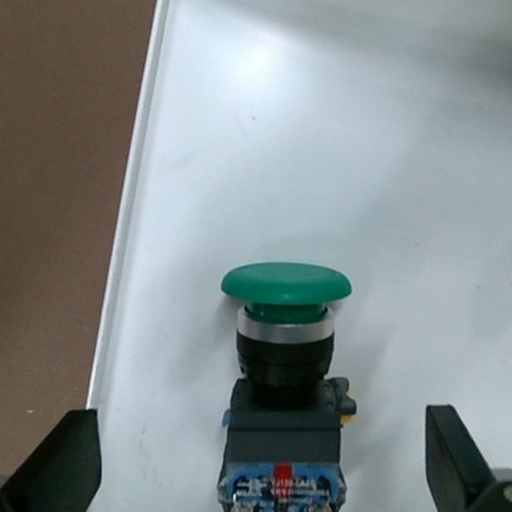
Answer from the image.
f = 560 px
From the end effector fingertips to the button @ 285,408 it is one centimetre.
